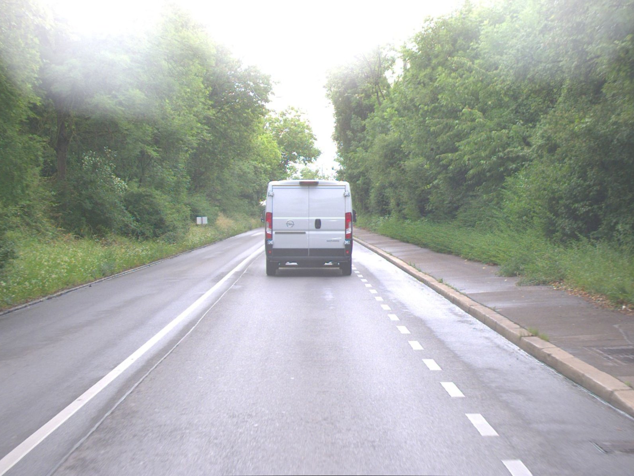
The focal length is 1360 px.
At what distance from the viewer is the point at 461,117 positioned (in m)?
42.1

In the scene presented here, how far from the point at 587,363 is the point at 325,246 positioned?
1739 cm

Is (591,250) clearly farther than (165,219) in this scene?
No

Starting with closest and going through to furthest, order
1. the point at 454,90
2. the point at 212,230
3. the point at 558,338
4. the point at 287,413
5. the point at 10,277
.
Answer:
the point at 287,413
the point at 558,338
the point at 10,277
the point at 454,90
the point at 212,230

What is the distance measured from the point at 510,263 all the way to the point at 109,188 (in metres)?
21.8

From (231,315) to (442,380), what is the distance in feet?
25.0

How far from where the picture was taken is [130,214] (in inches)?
1840

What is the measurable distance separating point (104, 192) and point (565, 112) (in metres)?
22.0

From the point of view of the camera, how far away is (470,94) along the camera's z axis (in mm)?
39419

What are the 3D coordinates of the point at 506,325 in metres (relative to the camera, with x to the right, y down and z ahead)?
(2.49, 1.14, 17.83)

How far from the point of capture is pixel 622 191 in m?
25.4

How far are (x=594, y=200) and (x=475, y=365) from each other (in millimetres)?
12973

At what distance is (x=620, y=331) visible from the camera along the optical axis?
1606cm

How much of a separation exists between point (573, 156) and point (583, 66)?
74.1 inches

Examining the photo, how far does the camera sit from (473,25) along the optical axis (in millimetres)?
41944

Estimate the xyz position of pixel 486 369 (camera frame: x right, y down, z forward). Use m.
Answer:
(1.73, 1.34, 13.88)

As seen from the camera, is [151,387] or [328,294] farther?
[328,294]

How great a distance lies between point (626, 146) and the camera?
25.5 meters

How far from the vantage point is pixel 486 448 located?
9181 millimetres

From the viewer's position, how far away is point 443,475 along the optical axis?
8.33m

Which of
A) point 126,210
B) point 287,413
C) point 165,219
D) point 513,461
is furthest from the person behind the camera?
point 165,219

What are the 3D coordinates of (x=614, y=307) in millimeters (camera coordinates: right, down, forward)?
(4227, 983, 19277)
